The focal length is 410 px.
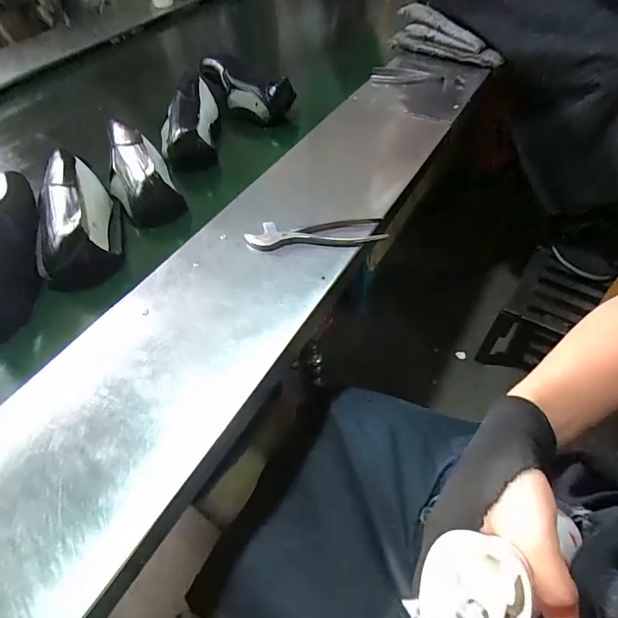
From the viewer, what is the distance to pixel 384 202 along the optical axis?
3.548 ft

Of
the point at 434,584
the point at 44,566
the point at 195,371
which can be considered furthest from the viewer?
the point at 195,371

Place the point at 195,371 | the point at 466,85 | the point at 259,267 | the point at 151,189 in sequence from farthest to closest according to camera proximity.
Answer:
the point at 466,85 → the point at 151,189 → the point at 259,267 → the point at 195,371

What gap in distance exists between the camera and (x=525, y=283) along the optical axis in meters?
1.17

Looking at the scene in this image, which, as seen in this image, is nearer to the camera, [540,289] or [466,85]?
[466,85]

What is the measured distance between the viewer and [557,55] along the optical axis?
100.9 centimetres

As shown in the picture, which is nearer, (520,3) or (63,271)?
(63,271)

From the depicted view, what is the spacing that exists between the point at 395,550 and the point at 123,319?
0.41 metres

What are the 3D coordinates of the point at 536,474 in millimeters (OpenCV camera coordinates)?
(140, 102, 252)

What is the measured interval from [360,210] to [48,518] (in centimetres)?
91.4

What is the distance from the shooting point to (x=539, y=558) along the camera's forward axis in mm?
229

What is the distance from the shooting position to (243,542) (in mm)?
504

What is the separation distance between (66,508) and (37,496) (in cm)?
3.0

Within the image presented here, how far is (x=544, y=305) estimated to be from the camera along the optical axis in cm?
114.4

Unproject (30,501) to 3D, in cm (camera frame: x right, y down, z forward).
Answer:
(-25.5, 17.6, 37.4)

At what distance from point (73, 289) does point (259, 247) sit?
0.887 feet

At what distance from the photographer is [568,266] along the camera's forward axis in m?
1.17

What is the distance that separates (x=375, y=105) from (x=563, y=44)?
572mm

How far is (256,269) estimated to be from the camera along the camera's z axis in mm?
554

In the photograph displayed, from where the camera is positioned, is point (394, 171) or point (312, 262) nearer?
point (312, 262)

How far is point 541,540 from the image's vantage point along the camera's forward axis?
0.23 metres

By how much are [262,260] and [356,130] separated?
0.47 m

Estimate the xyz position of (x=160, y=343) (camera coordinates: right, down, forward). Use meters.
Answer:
(-0.173, 0.040, 0.475)
